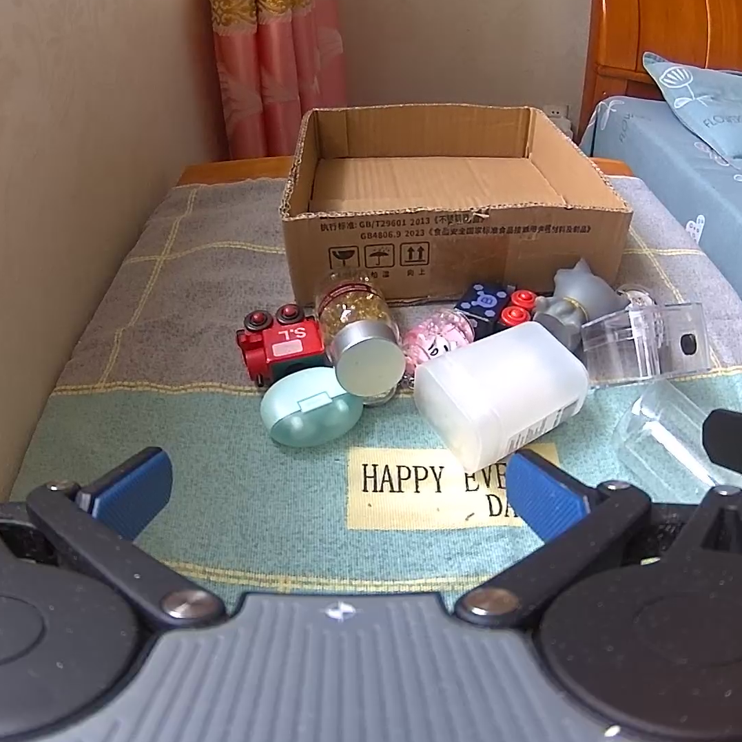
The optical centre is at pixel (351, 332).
Give me the signed offset of the gold-filled jar from the camera along each of the axes x right, y down, z forward, in centimetres.
(1.1, 0.0, 28.2)
What are the camera-frame x, y, z coordinates of the white plastic bottle, in centimetres? The axes are x right, y down, z forward.
(7.9, 3.3, 25.6)
Taking the camera as the origin, where is the grey toy? Express it as x, y, z in centimetres along x right, y down, z forward.
(16.1, -2.1, 31.6)
